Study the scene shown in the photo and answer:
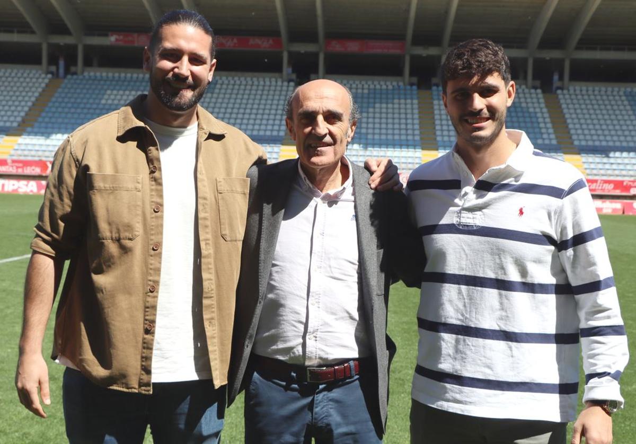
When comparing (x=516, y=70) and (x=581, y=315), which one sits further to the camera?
(x=516, y=70)

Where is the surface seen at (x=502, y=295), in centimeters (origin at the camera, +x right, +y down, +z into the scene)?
(65, 26, 214)

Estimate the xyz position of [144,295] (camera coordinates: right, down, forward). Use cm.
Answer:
(-63, 27, 223)

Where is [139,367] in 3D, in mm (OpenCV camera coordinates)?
(-647, 526, 2205)

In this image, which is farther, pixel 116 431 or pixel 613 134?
pixel 613 134

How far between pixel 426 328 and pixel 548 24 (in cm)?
2676

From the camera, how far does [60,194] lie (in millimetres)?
2207

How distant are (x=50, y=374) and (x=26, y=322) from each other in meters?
3.03

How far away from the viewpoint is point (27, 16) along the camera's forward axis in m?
26.1

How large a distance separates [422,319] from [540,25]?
25.3 m

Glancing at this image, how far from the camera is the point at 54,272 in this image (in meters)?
2.27

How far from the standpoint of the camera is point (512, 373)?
2.13m

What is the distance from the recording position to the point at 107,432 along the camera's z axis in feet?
7.25

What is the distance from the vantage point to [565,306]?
2.15 metres

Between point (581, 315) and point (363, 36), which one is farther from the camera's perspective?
point (363, 36)

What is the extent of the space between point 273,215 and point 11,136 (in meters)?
27.8

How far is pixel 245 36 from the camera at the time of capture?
2736 centimetres

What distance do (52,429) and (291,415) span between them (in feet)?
7.87

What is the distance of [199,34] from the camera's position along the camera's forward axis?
235cm

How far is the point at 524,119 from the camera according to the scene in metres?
27.5

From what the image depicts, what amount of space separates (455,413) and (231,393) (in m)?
0.83
